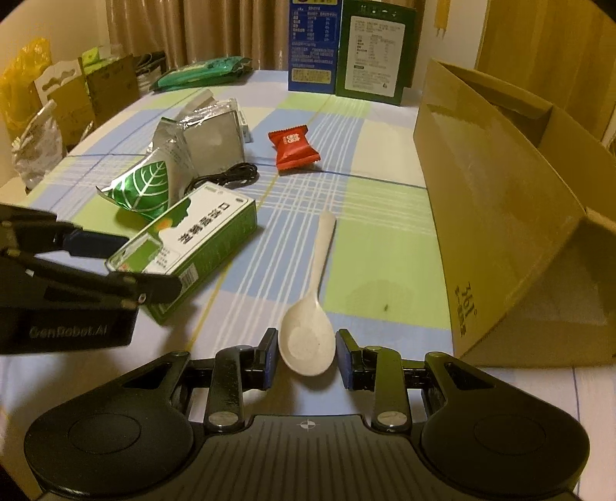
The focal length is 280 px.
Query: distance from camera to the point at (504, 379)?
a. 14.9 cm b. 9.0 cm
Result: a. 14.9 cm
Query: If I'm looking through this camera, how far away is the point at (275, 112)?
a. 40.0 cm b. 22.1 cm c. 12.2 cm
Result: a. 40.0 cm
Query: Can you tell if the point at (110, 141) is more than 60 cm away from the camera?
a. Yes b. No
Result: b. No
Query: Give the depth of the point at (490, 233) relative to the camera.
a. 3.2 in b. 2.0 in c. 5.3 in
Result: c. 5.3 in
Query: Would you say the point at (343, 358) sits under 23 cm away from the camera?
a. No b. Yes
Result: b. Yes
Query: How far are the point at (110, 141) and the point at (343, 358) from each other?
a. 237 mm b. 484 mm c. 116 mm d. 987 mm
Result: b. 484 mm
